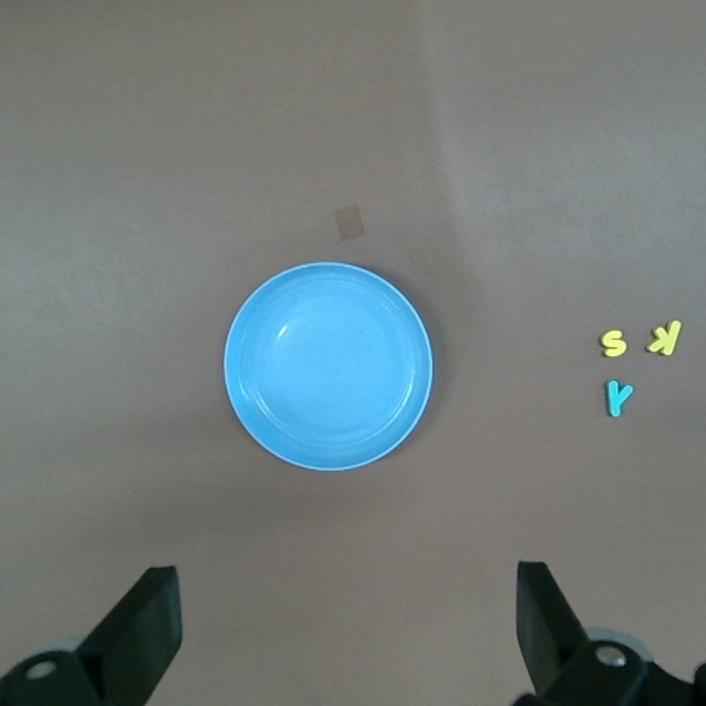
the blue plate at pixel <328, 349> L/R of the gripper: left
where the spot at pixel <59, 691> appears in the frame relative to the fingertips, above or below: below
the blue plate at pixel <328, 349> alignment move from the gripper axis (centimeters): 5 to the left; 4 up
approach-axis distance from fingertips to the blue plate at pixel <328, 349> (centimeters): 40
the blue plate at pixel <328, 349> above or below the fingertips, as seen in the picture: above
